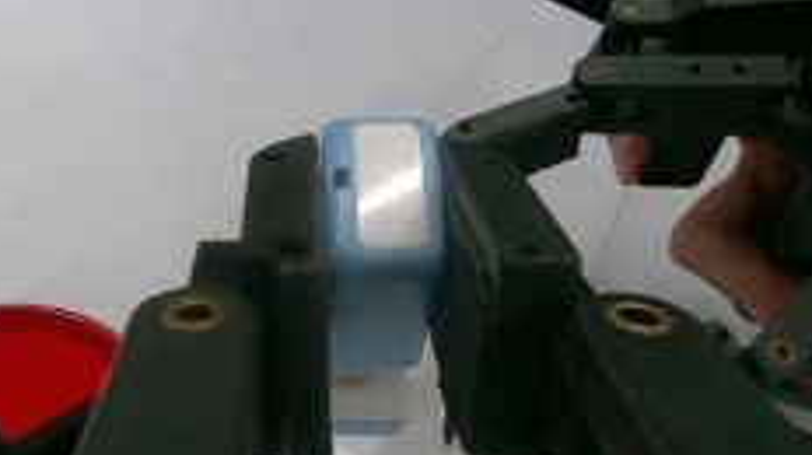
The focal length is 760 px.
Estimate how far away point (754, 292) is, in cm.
21.7
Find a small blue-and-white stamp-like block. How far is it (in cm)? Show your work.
Location: (379, 152)
Opposite edges: (381, 119), (391, 374)
Size in the image = √((391 − 381)² + (374 − 119)²) = 255 px
Real size ≈ 3.9 cm
Depth = focal length × real size / size in the image = 760 × 3.9 / 255 = 11.6 cm
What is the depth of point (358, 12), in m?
0.39
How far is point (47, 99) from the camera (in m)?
0.29
